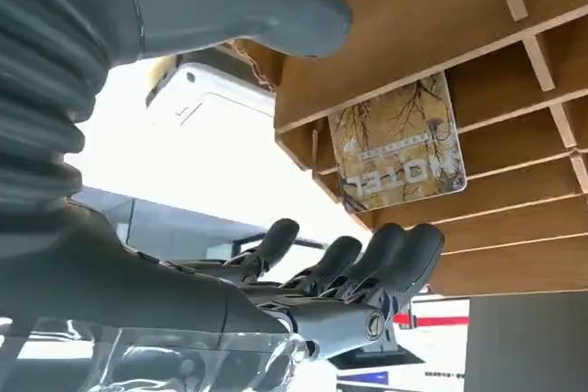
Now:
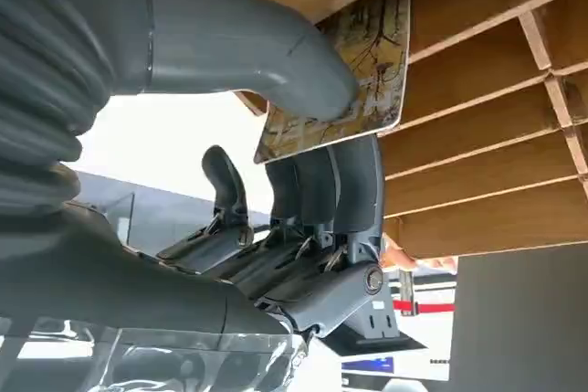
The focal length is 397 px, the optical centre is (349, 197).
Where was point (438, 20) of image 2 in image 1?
[479, 104]
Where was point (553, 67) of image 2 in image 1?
[578, 146]
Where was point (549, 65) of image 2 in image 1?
[574, 144]
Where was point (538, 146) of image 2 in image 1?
[561, 207]
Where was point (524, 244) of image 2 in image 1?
[544, 289]
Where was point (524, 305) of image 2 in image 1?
[539, 340]
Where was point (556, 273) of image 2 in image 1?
[570, 310]
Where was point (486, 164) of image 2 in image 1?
[510, 215]
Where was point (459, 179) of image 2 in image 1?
[485, 228]
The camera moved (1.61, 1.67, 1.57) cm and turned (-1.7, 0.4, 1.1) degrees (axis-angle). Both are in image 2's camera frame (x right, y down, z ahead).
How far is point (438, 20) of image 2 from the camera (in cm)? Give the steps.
Match in image 1: (479, 104)
Lens distortion: small
Without the rotation = (479, 104) rotated by (1.7, -0.4, -1.1) degrees = (475, 89)
Parallax in y = 89 - 20 = 69 px
Pixels from centre = 89 - 197 = -108 px
Depth = (focal length · move down - pixels from centre · move ahead) / parallax = (397 · 1.67 - (-108) · 1.57) / 69 = (662.99 - (-169.56)) / 69 = 832.55 / 69 = 12.1 cm
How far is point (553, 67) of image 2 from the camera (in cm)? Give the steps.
Match in image 1: (578, 146)
Lens distortion: small
Without the rotation = (578, 146) rotated by (1.7, -0.4, -1.1) degrees = (574, 130)
Parallax in y = 130 - 67 = 63 px
Pixels from centre = 130 - 197 = -67 px
Depth = (focal length · move down - pixels from centre · move ahead) / parallax = (397 · 1.67 - (-67) · 1.57) / 63 = (662.99 - (-105.19)) / 63 = 768.18 / 63 = 12.2 cm
